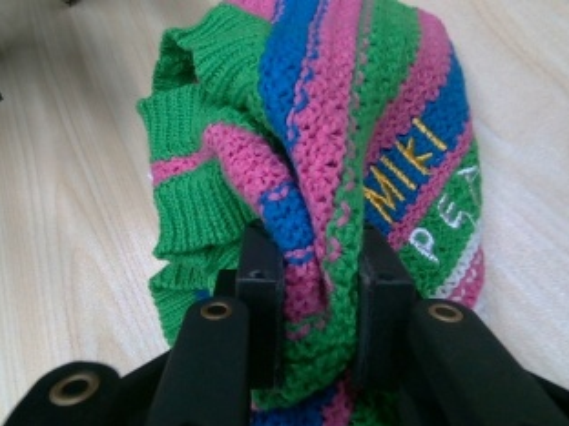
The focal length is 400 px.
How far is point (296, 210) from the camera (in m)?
0.087
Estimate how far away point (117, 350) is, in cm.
14.7
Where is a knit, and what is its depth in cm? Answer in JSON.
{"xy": [356, 155], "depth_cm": 8.7}
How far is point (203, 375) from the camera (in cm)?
5.4
